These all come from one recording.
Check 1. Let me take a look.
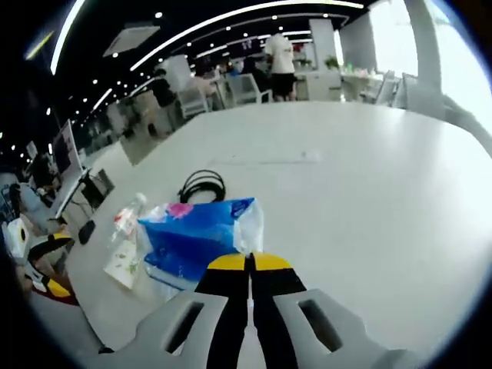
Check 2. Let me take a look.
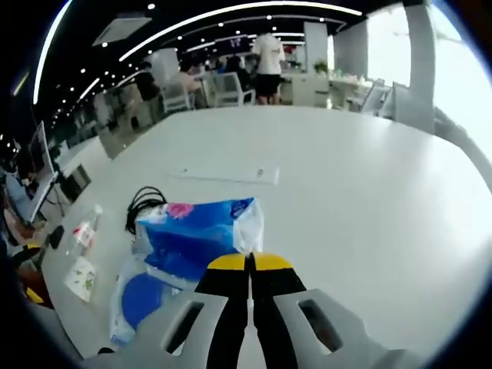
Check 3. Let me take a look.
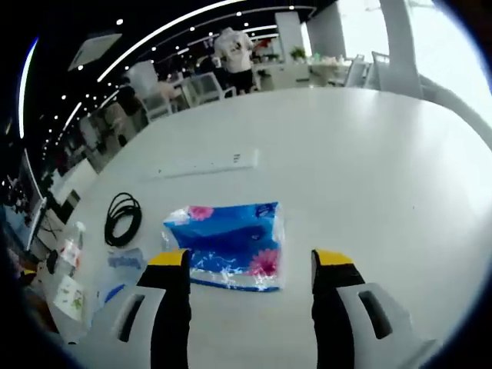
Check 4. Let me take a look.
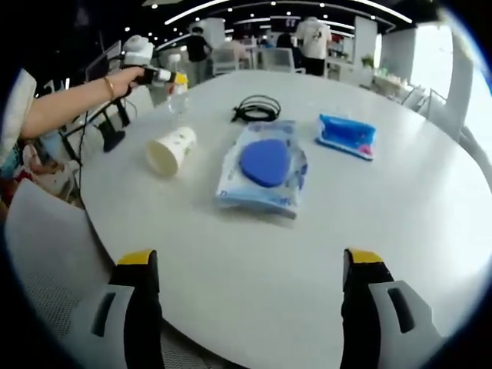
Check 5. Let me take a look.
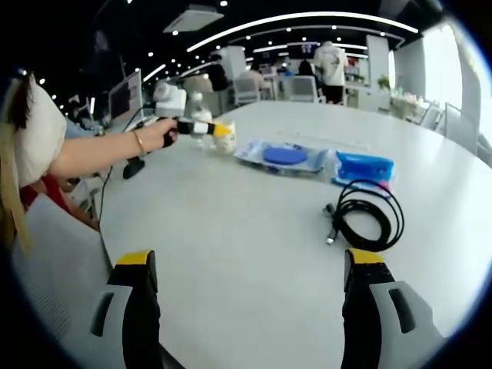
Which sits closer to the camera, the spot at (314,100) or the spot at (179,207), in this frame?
the spot at (179,207)
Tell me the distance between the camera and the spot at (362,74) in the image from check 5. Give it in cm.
328.1 cm
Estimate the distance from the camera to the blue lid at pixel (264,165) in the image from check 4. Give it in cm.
24.4 cm
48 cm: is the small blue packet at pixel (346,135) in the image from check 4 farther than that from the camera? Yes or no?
no
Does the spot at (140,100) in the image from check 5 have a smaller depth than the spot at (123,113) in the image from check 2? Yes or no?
yes
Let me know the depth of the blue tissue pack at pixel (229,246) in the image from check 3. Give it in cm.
16.0 cm
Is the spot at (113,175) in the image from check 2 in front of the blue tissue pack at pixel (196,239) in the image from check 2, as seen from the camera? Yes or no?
no
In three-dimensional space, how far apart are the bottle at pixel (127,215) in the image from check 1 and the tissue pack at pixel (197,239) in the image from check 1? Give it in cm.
29.6 cm
